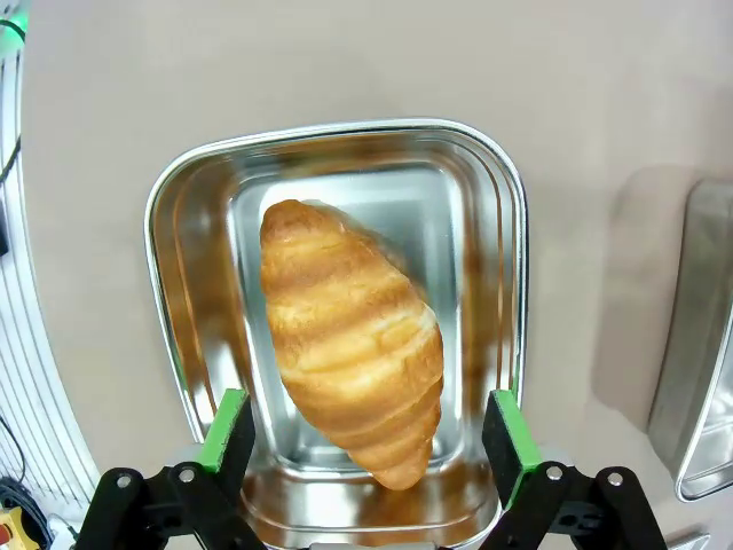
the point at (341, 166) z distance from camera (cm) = 17
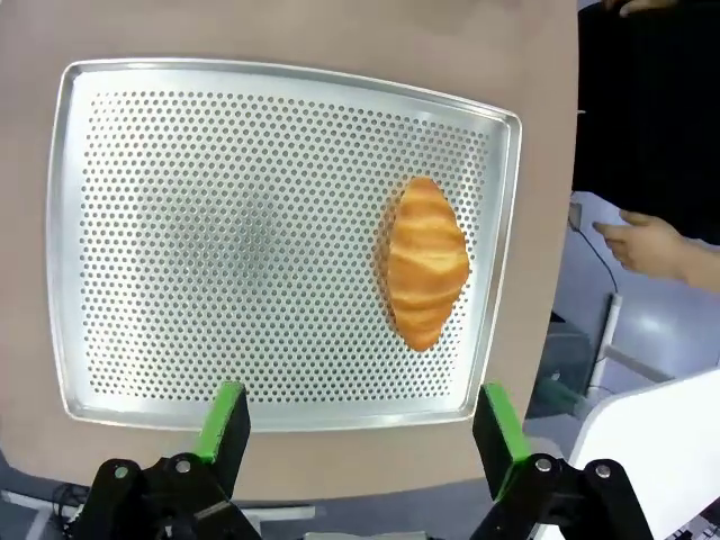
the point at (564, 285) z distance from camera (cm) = 152
